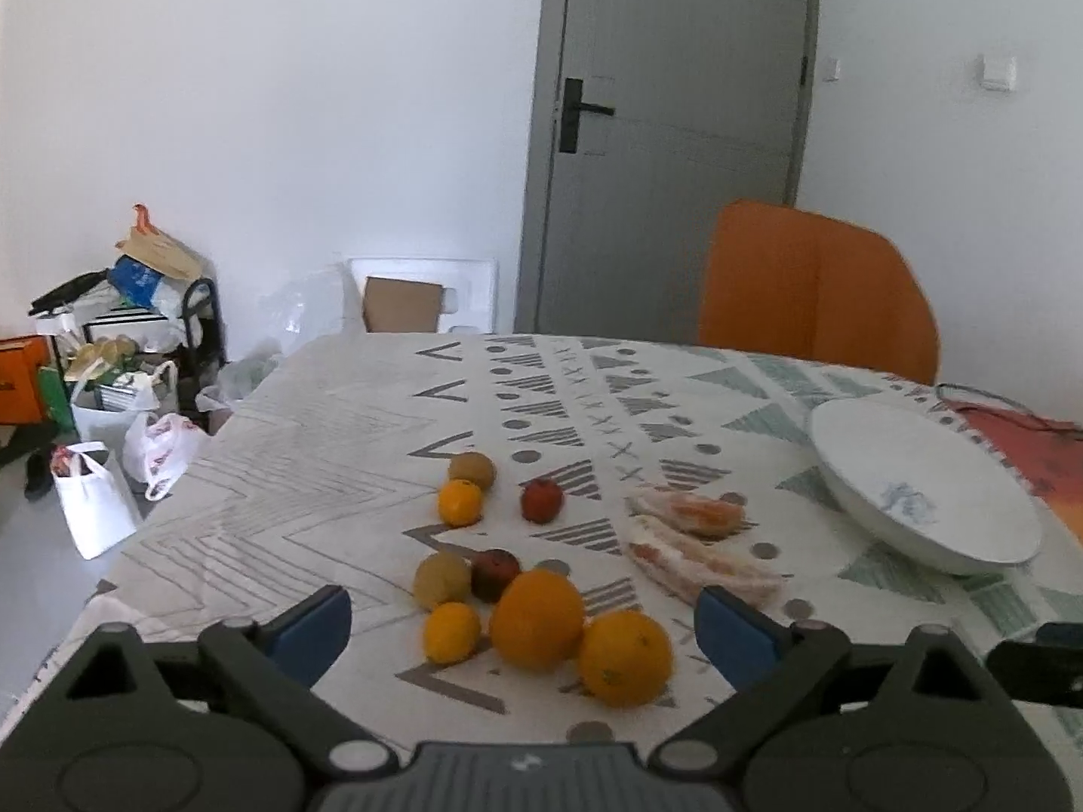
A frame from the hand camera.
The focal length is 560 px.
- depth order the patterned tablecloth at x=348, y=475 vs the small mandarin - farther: The patterned tablecloth.
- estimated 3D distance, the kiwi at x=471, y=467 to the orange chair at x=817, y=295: 76.8 centimetres.
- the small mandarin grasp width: 2.4 centimetres.
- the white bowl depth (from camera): 36.8 centimetres.
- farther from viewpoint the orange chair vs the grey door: The grey door.
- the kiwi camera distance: 31.9 centimetres.
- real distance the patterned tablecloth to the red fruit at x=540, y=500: 12.0 centimetres.
